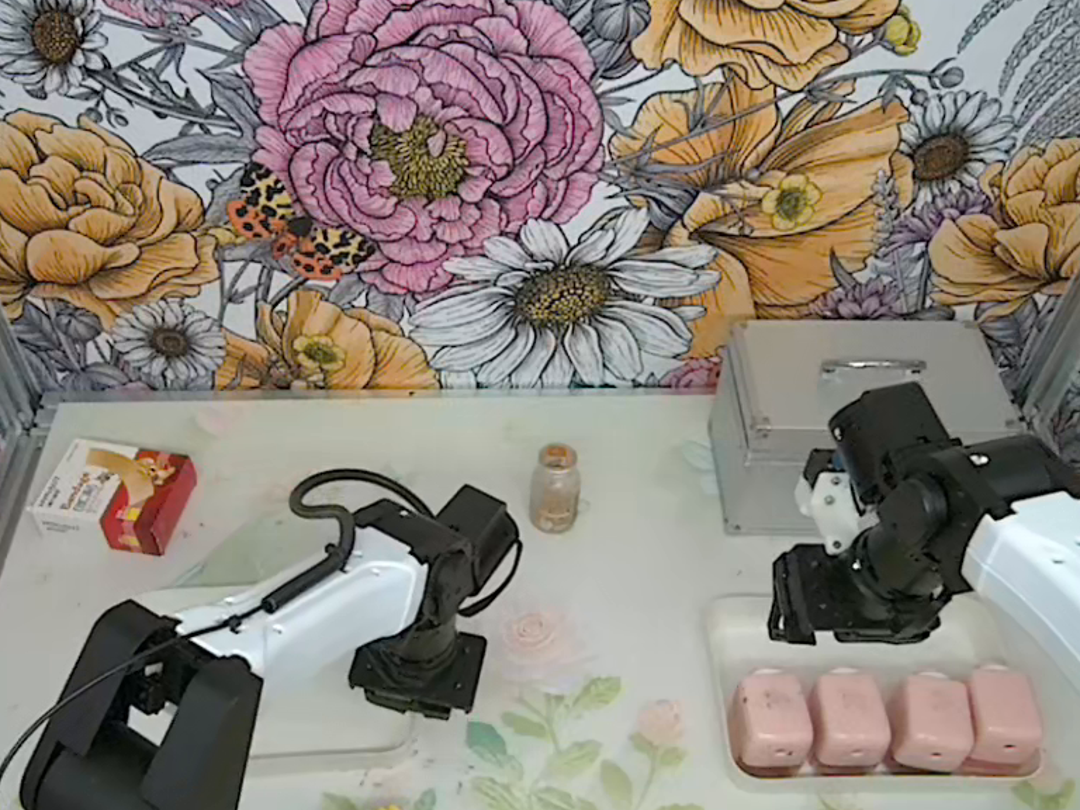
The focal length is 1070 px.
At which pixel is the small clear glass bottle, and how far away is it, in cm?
(556, 473), 105.5 cm
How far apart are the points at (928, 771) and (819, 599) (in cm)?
26.5
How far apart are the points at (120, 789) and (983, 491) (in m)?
0.478
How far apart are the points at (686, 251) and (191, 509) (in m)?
0.592
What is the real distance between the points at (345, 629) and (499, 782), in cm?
37.4
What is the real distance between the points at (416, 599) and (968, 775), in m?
0.532
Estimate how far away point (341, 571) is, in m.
0.636
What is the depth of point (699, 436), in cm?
121.3
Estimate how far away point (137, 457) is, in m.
1.122
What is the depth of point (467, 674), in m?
0.854
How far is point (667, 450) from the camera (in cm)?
119.1
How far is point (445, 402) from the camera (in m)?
1.276
